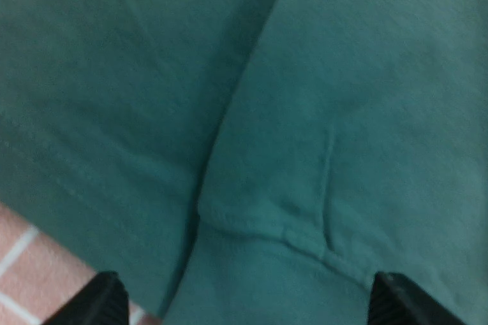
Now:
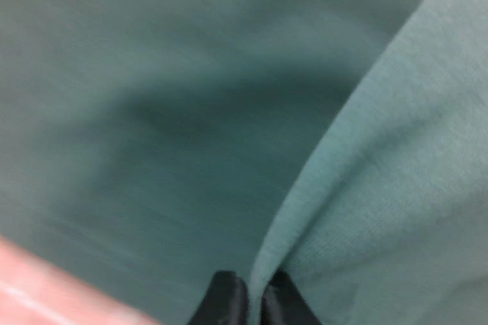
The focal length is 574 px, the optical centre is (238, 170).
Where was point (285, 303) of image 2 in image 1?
on the gripper
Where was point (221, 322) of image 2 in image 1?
on the gripper
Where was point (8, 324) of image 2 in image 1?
out of view
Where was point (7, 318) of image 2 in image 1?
out of view
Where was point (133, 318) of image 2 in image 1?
out of view
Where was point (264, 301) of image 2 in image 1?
on the gripper
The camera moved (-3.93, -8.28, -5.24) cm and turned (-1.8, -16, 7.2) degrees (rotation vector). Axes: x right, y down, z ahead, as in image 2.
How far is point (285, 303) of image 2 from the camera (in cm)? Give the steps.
In image 1: it moves with the camera, so can't triangulate
Depth by eye ≈ 9.9 cm
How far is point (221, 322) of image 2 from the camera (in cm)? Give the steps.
In image 1: it moves with the camera, so can't triangulate
Depth by eye ≈ 9.2 cm
